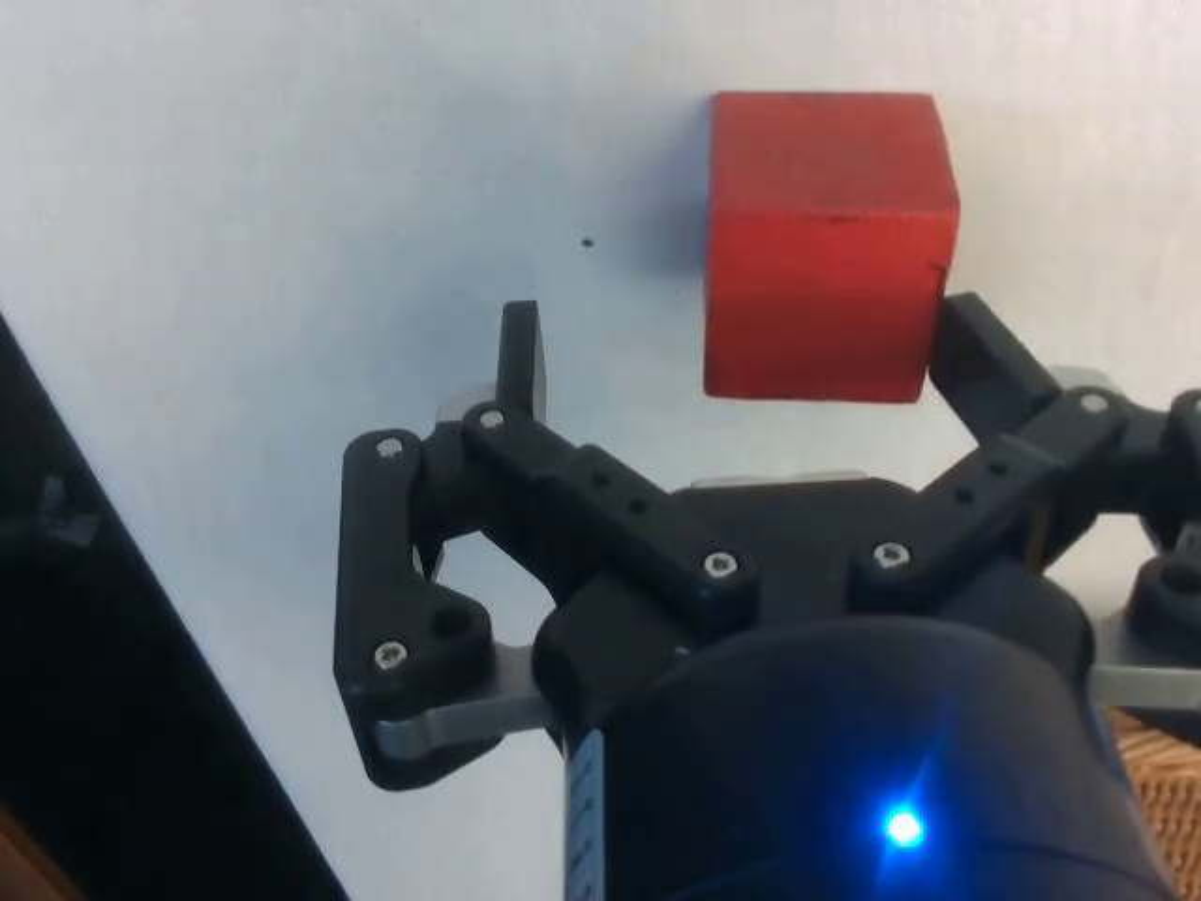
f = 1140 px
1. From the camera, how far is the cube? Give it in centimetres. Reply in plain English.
It's about 20.9 cm away.
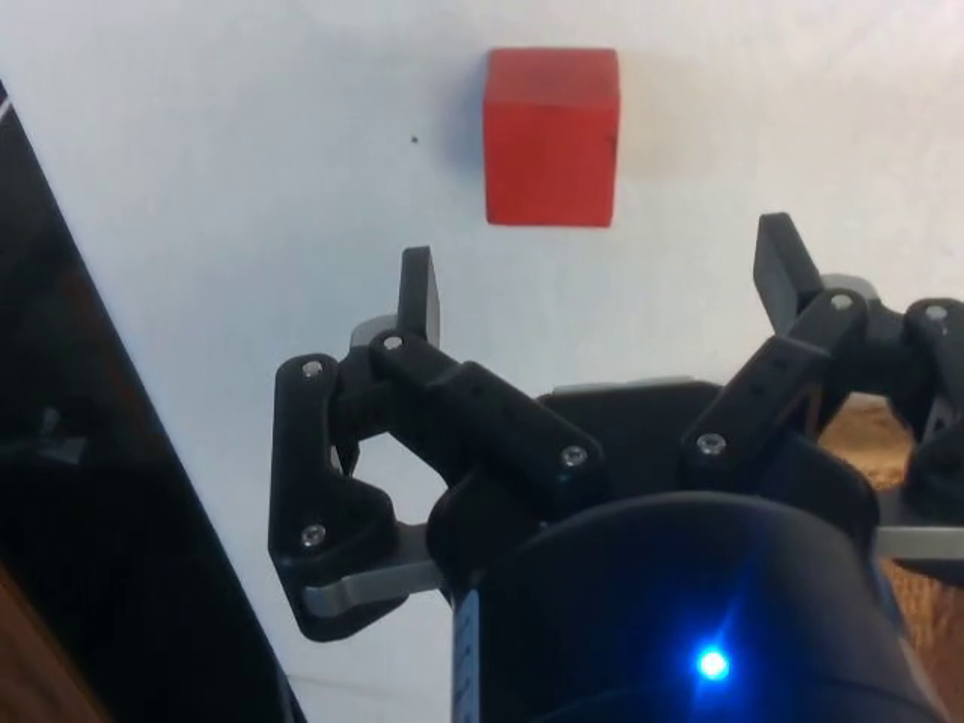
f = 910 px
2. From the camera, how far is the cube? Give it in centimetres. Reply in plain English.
It's about 31.8 cm away.
